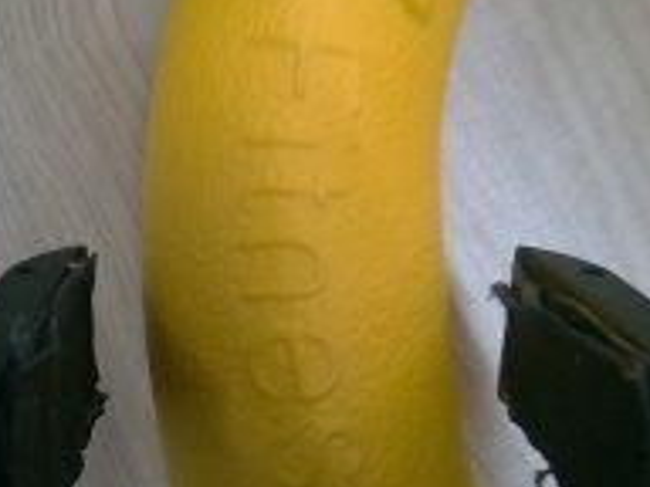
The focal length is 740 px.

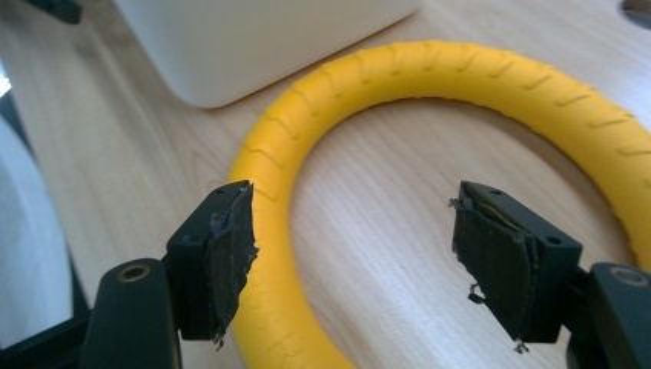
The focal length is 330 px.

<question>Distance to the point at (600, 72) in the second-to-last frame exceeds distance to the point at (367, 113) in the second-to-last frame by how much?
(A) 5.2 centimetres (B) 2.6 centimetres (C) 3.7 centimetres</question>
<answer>C</answer>
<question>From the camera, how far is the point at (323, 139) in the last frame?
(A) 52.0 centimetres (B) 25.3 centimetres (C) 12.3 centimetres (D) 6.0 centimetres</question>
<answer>B</answer>
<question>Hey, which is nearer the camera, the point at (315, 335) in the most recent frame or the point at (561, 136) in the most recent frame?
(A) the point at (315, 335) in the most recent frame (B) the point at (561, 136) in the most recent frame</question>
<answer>A</answer>
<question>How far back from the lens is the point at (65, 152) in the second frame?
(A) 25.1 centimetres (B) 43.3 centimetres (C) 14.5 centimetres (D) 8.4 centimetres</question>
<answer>A</answer>
